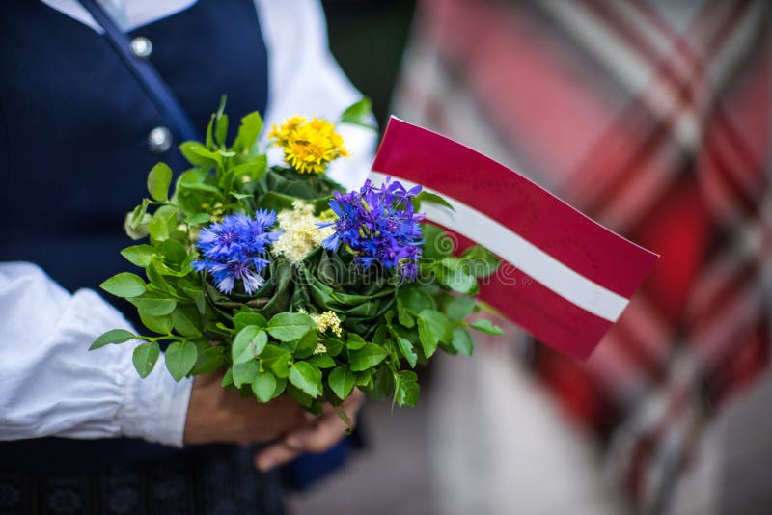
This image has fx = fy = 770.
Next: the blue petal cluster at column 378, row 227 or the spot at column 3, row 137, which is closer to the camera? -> The blue petal cluster at column 378, row 227.
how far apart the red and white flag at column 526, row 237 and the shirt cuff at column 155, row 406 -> 10.4 inches.
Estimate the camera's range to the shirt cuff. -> 20.0 inches.
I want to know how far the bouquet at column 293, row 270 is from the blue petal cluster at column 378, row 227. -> 2.4 inches.
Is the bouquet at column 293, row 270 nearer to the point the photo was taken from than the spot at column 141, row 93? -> Yes.
